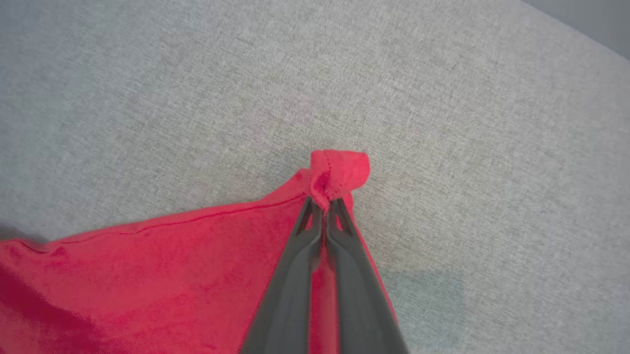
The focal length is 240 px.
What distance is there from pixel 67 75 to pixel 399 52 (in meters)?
0.187

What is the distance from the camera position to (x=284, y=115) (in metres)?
0.131

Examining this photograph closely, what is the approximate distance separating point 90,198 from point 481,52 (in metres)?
0.238

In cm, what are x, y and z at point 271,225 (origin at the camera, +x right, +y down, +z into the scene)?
(-2.2, 2.6, 12.4)

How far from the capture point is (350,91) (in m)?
0.133

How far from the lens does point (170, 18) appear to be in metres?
0.130

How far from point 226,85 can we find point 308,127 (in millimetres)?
50

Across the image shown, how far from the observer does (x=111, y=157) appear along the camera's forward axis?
12.8cm

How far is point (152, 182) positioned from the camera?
0.128m

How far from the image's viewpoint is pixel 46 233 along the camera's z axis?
128 mm

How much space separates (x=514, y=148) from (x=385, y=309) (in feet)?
0.450

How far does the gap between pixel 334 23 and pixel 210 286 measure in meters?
0.159

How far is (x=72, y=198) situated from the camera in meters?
0.128

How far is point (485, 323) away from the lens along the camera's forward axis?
0.438 feet

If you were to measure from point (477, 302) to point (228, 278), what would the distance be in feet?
0.457

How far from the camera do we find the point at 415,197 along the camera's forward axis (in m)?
0.133

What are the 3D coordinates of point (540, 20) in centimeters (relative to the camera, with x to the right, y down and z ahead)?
(14.3, -9.9, 14.4)

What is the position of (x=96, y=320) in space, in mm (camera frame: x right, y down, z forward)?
(-116, 77, 121)
